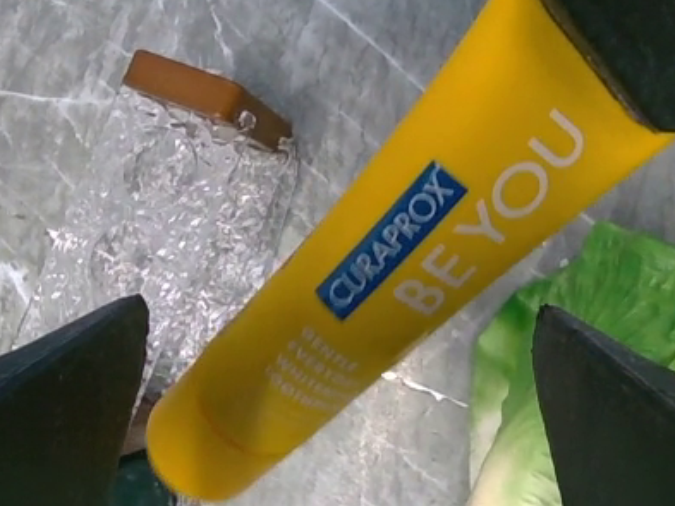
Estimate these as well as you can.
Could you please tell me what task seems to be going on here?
Picking up or placing a tube
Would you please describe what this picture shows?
A yellow Curaprox tube lies between two dark gripper fingers above a grey surface, with a brown item in clear crinkled plastic on the left and a leafy green item on the right.
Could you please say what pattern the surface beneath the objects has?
Marble-like, with white veins
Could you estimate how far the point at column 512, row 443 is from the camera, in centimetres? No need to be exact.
Approx. 26 centimetres.
